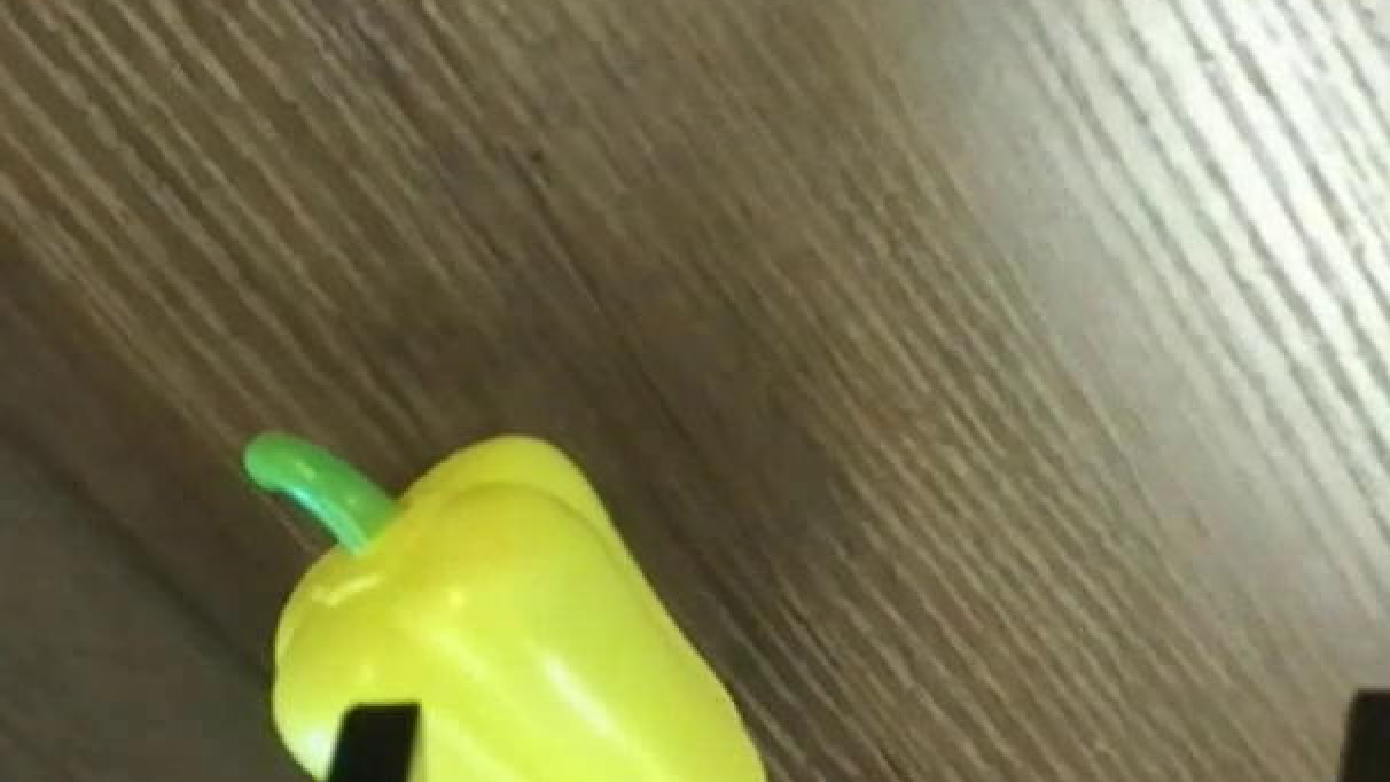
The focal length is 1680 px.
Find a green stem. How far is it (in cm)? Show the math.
Position in the image: (294, 466)
Opposite edges: (252, 438), (381, 530)
Span in pixels = √((381 - 252)² + (530 - 438)²) = 158 px
Real span ≈ 1.9 cm
Distance = focal length · real span / span in pixels = 1680 · 1.9 / 158 = 20.2 cm
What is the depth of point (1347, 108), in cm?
20.5
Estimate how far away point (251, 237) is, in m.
0.208
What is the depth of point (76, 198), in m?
0.207
